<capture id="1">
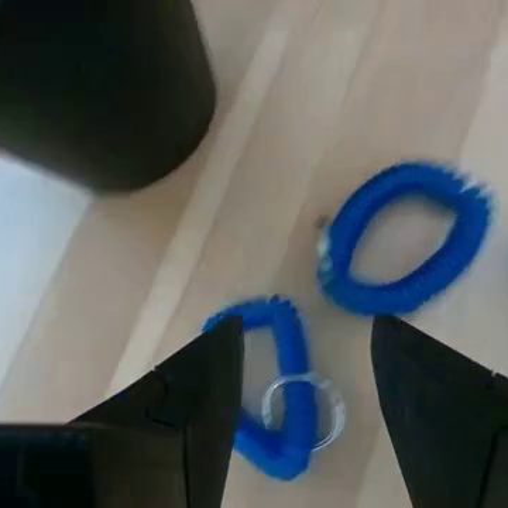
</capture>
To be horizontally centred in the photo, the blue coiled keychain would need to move left.
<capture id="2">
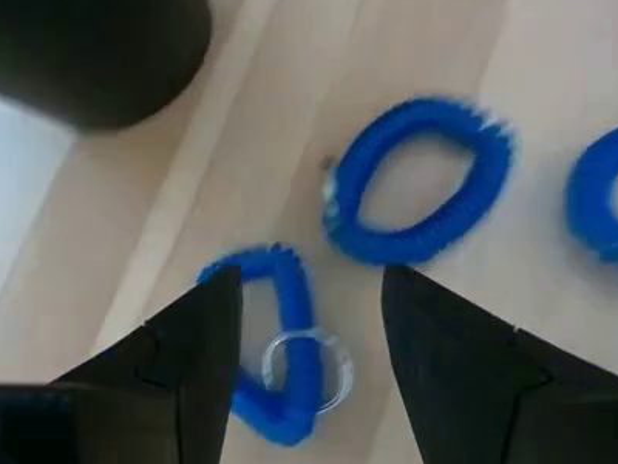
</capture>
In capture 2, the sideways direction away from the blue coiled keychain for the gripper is left.
